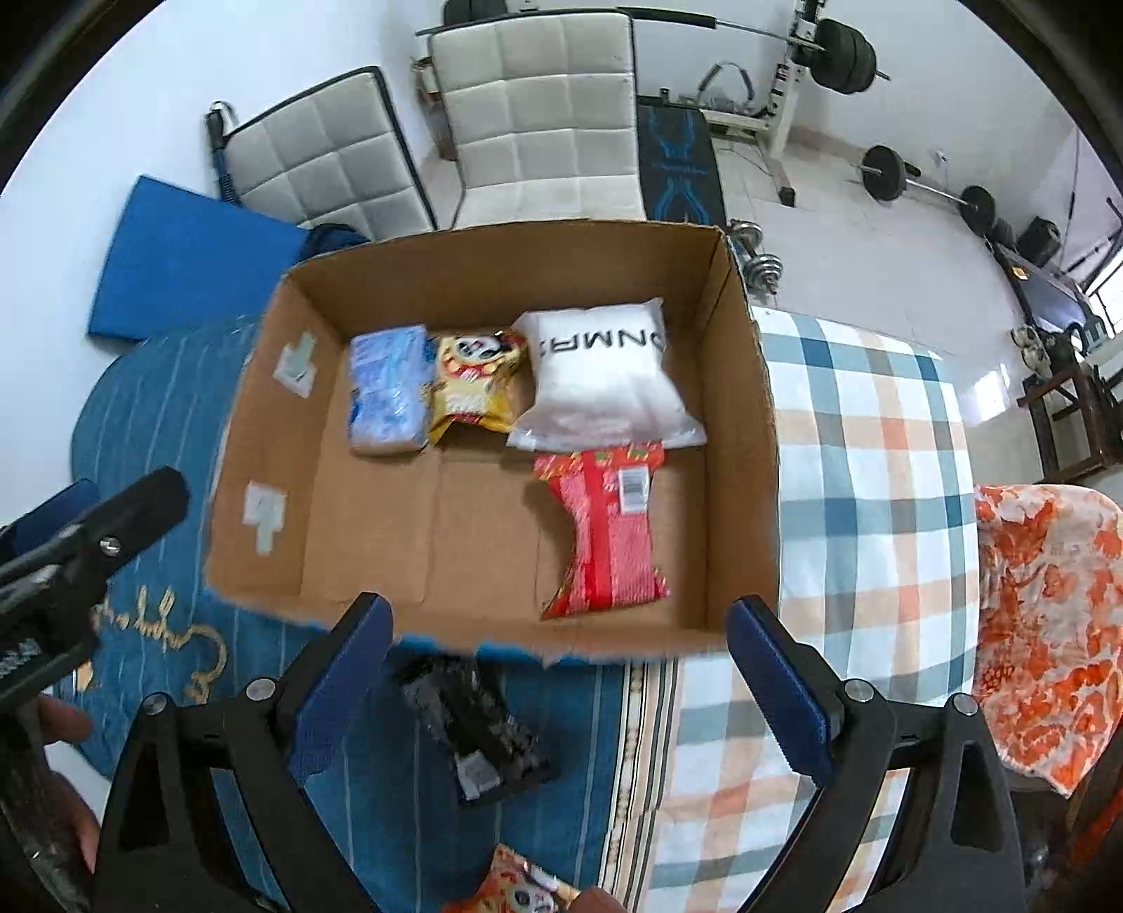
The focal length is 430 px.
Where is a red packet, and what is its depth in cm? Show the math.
Location: (608, 527)
Edges: (598, 451), (608, 609)
Span in pixels = √((608 - 598)² + (609 - 451)²) = 158 px
Physical span ≈ 10.1 cm
Depth = focal length · physical span / span in pixels = 430 · 10.1 / 158 = 27.5 cm
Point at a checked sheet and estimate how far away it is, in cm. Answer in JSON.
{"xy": [864, 457], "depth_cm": 29.2}
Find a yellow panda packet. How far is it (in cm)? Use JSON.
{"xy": [474, 380], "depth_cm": 29.8}
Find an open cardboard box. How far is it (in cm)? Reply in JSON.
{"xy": [745, 450], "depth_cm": 22.9}
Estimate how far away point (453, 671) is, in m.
0.276
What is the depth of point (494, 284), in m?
0.299
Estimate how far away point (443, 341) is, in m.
0.310
